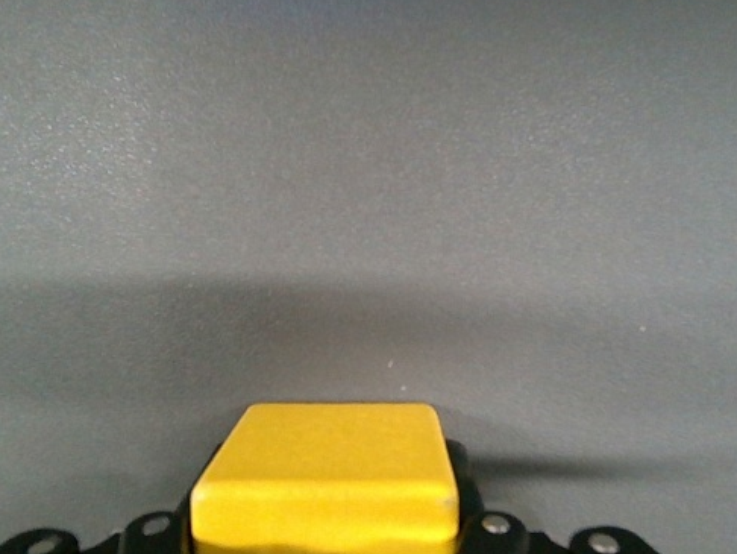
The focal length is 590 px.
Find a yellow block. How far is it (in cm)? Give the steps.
Location: (323, 506)
Endpoints: (191, 519), (457, 519)
Span in pixels = 457 - 191 = 266 px
Actual span ≈ 4.9 cm
Depth = focal length · actual span / span in pixels = 590 · 4.9 / 266 = 10.9 cm
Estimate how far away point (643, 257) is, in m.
0.149
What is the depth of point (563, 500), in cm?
15.5
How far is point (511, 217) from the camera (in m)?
0.149
